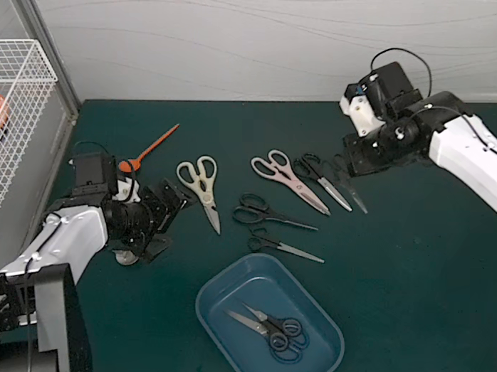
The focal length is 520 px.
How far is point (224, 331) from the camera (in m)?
0.890
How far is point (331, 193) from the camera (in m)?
1.071
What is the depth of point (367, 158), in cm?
81.0
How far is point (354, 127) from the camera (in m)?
0.821
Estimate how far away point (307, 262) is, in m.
0.983
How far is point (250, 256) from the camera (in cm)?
91.1
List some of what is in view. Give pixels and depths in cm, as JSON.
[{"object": "cream handled kitchen scissors", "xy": [201, 175], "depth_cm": 109.5}, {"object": "black handled large scissors", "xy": [277, 331], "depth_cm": 87.3}, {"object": "blue plastic storage box", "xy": [260, 282], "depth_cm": 94.2}, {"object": "blue handled scissors", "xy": [295, 348], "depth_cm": 86.1}, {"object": "pink grey handled scissors", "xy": [275, 165], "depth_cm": 111.7}, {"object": "orange plastic spoon", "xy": [136, 164], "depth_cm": 111.3}]
